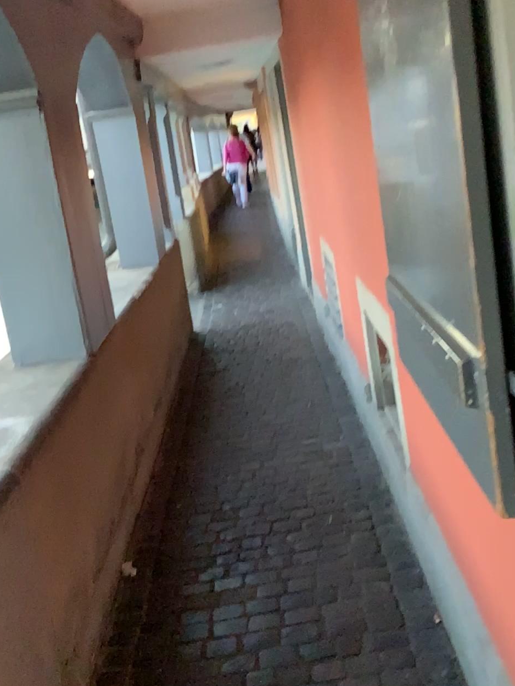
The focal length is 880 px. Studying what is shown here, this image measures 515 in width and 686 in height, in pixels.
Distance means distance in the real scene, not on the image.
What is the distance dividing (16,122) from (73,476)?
1.22m

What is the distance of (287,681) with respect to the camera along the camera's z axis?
2.32 metres

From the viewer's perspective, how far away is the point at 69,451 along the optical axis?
272 centimetres

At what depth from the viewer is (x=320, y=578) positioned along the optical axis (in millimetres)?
2811

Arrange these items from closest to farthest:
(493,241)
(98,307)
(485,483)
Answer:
1. (493,241)
2. (485,483)
3. (98,307)

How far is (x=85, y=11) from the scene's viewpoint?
383 centimetres

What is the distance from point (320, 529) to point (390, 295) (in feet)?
5.00

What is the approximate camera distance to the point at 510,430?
4.06 ft

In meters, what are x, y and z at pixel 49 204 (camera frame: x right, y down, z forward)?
(-0.74, -0.49, 3.10)

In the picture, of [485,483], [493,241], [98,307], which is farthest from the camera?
[98,307]

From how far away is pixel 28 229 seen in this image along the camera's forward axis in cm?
308

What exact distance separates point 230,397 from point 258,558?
1.67 metres

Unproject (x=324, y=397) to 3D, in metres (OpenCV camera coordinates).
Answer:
(0.34, 0.27, 4.37)

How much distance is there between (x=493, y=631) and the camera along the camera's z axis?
1791 millimetres

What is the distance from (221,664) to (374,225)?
1.62 m

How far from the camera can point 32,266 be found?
10.2 feet

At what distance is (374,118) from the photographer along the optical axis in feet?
5.06

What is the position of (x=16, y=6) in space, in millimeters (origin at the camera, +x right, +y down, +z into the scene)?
(-762, -1060, 2725)

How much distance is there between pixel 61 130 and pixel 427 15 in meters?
2.16

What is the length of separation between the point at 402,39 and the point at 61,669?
177 cm

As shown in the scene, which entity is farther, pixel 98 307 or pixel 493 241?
pixel 98 307
